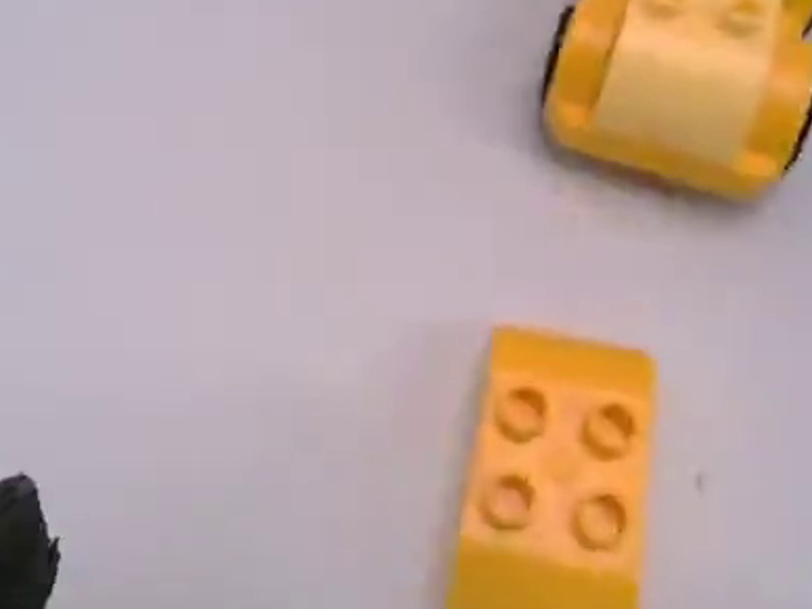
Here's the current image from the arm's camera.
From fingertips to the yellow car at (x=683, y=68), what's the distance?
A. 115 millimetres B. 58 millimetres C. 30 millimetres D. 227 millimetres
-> A. 115 millimetres
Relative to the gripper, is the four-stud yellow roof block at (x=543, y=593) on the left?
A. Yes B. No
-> B. No
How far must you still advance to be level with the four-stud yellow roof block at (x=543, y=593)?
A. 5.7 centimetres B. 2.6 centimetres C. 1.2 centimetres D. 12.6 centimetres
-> B. 2.6 centimetres
